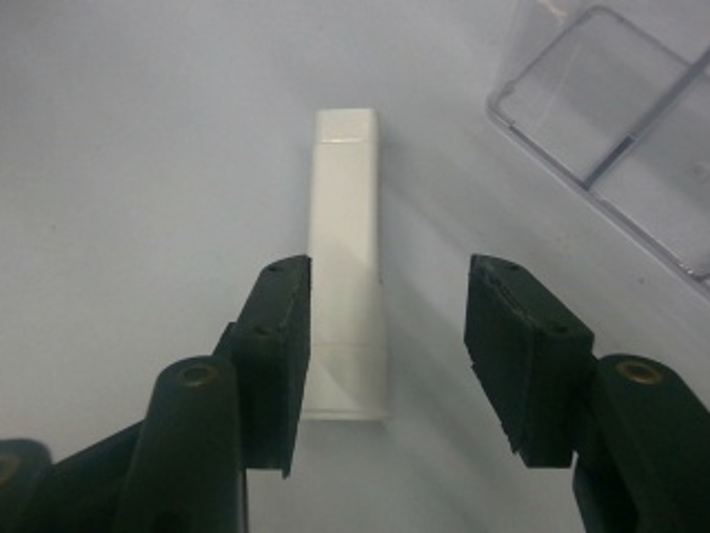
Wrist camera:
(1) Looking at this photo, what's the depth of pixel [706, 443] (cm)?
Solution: 5.3 centimeters.
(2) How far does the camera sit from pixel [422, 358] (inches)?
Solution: 5.6 inches.
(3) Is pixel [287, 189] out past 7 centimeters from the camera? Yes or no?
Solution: Yes.
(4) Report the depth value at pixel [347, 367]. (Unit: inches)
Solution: 4.6 inches.
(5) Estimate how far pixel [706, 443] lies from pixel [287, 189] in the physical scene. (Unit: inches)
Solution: 5.1 inches.
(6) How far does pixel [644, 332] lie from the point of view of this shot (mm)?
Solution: 140 millimeters.
